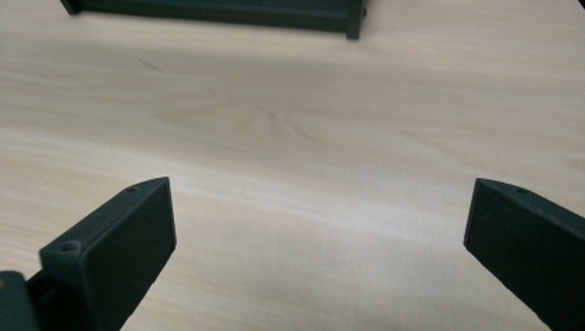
I'd like to know the distance between the point at [297, 277] and the point at [251, 60]. Give it in cm. No need to be exact. Digits only.
25
Need depth of the point at [226, 187] from the camera. Give it in cm. No need to be exact. Digits only.
24
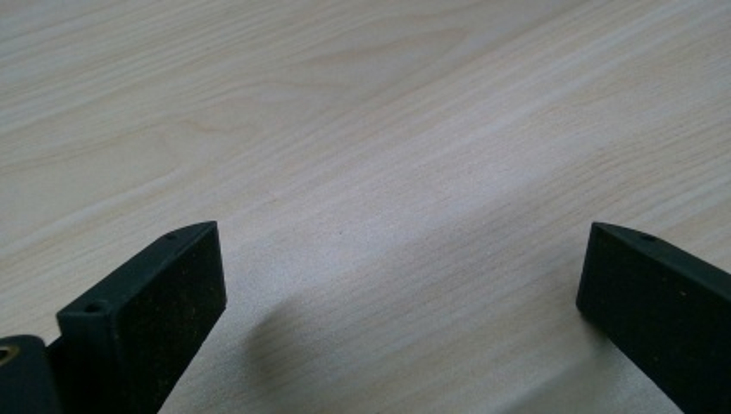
I'd like to know the distance between the point at [426, 392] and the point at [511, 352]. Give it in cm. No need to be exact. Digits only.
3
Need depth of the point at [426, 392] from the camera. Give it in cm. No need to be exact. Digits only.
12
